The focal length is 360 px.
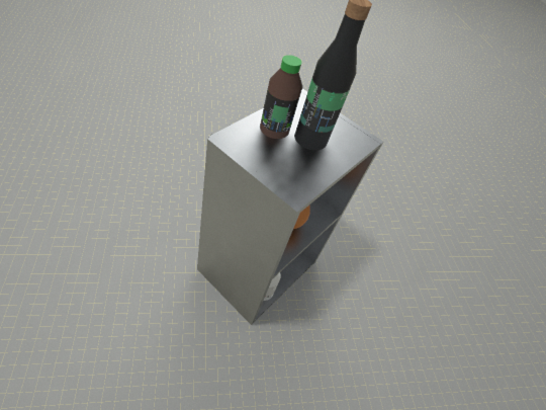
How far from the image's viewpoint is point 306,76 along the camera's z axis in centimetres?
161.5

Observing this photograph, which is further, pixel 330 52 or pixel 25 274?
pixel 25 274

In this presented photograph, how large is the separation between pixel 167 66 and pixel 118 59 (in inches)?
7.68

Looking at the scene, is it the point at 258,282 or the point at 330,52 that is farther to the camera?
the point at 258,282

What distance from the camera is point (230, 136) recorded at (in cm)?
60.1

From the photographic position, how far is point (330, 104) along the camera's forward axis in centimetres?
54.8

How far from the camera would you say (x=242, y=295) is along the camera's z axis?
0.81 meters

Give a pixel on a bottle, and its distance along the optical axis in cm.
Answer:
(282,98), 55.8 cm

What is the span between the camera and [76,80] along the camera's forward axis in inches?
50.84

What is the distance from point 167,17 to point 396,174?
4.322 feet

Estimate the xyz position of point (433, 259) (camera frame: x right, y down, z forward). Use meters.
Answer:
(0.470, 0.160, 1.094)

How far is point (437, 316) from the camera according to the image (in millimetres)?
976

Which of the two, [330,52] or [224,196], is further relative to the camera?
[224,196]

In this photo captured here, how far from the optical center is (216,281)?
2.848 ft

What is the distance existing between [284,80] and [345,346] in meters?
0.64

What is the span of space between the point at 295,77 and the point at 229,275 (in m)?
0.45

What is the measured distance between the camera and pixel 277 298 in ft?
2.96

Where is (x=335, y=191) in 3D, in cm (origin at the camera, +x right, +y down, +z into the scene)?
(13.6, -2.9, 80.5)
